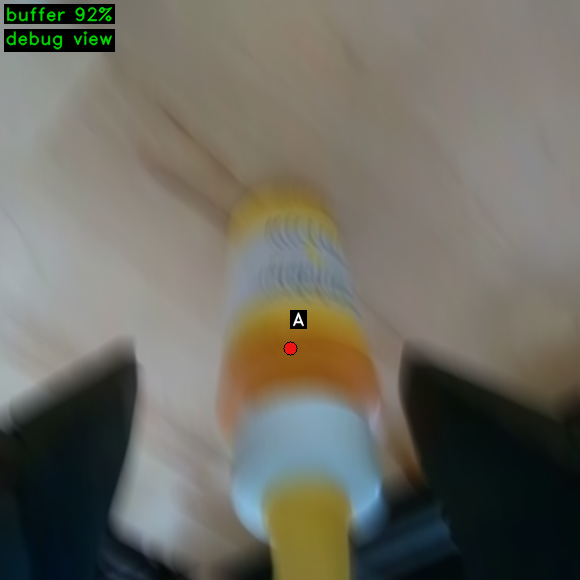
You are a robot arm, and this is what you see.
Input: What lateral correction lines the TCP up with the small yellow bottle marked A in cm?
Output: right by 0.2
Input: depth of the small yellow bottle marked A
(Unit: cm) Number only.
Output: 10.3
